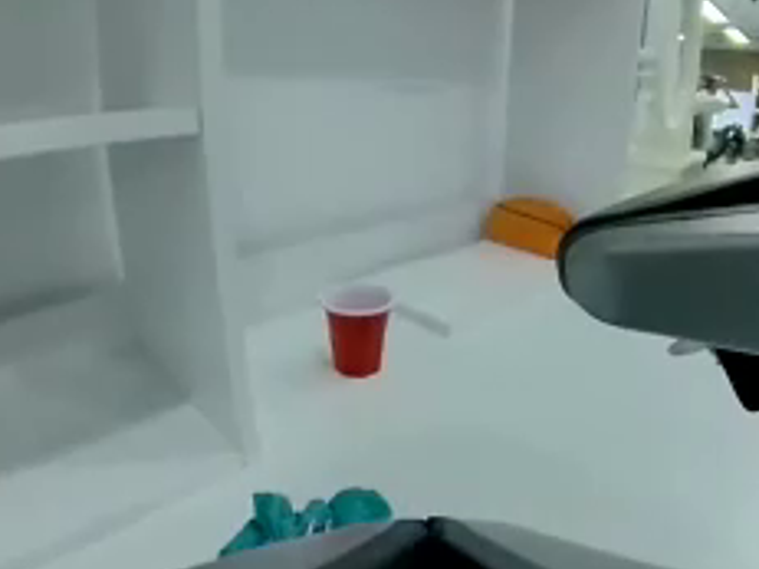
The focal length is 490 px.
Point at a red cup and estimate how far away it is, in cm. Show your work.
Position in the image: (359, 327)
Endpoints: (359, 284), (359, 376)
Apparent size = 376 - 284 = 92 px
Real size ~ 9.3 cm
Distance = focal length * real size / apparent size = 490 * 9.3 / 92 = 49.5 cm
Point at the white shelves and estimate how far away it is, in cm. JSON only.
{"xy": [37, 139], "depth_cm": 20.2}
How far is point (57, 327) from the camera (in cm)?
42.5
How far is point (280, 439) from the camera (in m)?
0.39
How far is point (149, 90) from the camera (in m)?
0.31
